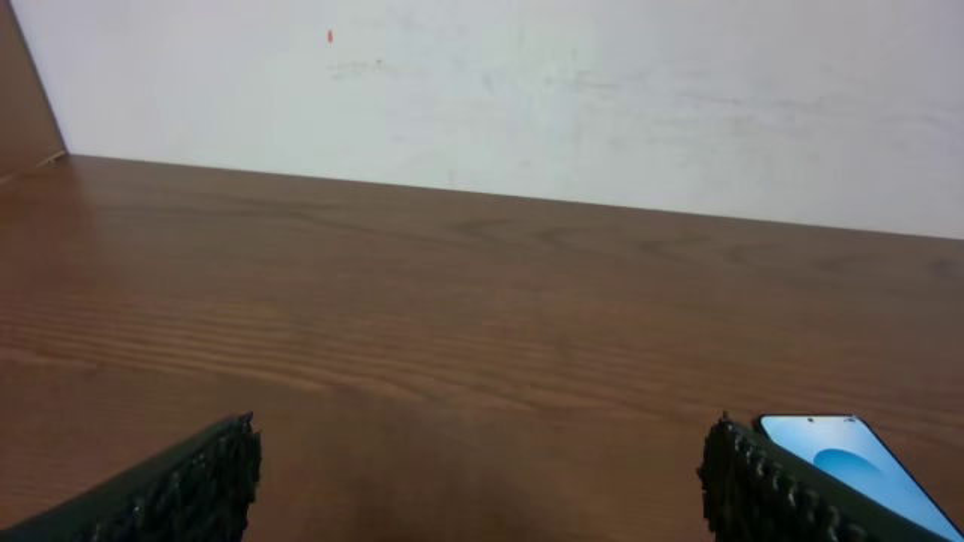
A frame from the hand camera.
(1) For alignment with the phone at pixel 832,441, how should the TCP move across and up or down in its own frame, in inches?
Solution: Right: 8.6 inches, down: 6.2 inches
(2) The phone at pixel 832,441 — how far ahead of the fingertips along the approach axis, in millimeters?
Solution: Roughly 156 millimeters
